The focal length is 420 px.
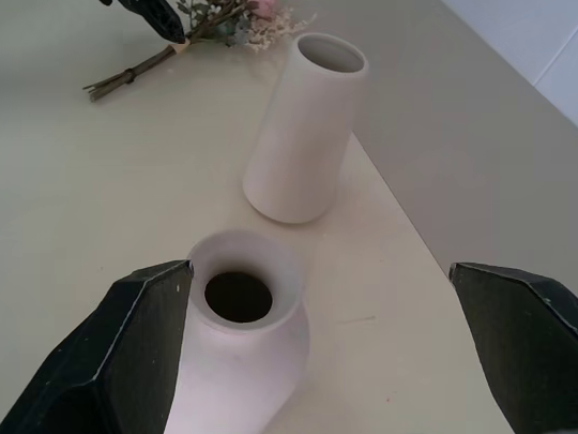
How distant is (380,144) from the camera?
50.1cm

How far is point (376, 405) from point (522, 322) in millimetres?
244

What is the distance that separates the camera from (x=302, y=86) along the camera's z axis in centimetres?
28.6

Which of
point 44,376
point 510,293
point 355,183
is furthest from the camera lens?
point 355,183

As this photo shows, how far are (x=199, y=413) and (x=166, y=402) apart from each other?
0.098 metres

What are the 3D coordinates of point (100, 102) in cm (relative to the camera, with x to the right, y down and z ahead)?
(-18.4, -11.2, 41.2)

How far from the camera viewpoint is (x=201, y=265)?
0.167 m

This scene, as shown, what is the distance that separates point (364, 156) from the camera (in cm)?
47.6

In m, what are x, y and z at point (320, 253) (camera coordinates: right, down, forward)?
(0.028, 0.032, 0.370)

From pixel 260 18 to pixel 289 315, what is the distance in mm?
468

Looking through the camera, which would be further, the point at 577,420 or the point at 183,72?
the point at 183,72

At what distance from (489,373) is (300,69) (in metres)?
0.239

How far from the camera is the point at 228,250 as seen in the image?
0.572 ft

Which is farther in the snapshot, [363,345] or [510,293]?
[363,345]

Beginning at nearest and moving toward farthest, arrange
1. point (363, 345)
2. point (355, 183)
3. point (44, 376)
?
point (44, 376), point (363, 345), point (355, 183)

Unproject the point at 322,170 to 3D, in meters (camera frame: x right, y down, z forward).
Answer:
(0.026, -0.036, 0.330)

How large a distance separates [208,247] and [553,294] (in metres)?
0.125

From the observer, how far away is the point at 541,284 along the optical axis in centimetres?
7.3

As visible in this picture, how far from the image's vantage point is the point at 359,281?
1.182 feet

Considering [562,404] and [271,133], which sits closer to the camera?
[562,404]

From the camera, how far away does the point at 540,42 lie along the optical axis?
64.4 centimetres

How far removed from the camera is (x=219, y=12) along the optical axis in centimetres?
49.0

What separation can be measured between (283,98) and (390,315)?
0.630 feet
